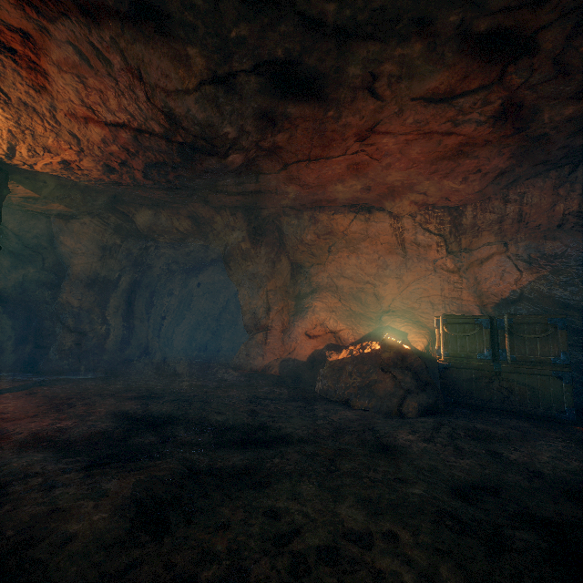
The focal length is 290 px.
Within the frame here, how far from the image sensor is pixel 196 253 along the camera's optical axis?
1378cm

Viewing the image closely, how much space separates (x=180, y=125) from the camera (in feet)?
14.6

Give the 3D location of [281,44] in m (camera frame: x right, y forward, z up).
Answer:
(-0.12, 3.63, 3.08)

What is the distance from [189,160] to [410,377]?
5.78 m

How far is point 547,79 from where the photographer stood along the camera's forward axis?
392 centimetres

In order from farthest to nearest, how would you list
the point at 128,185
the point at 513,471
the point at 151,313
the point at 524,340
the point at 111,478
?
the point at 151,313 → the point at 128,185 → the point at 524,340 → the point at 513,471 → the point at 111,478

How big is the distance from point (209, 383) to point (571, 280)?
30.3ft

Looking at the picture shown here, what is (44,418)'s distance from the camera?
4.61 meters

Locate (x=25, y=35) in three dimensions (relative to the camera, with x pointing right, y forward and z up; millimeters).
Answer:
(-3640, 3996, 3515)

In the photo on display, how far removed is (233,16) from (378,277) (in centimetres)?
807

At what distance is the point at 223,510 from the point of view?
2338 mm

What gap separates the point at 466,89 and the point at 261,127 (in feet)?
10.0

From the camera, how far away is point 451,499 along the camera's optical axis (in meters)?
2.55

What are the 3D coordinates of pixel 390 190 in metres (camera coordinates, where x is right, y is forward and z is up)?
(2.67, 7.87, 2.72)

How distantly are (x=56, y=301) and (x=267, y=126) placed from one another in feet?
32.3

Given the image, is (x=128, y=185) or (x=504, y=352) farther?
(x=128, y=185)

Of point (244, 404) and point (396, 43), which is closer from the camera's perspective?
point (396, 43)

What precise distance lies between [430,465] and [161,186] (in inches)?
287

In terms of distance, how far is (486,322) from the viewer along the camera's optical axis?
5660 millimetres

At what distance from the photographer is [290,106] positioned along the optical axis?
14.6 feet

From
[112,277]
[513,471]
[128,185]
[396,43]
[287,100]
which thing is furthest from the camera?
[112,277]

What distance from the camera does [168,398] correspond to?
5766 mm

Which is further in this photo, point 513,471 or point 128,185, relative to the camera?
point 128,185
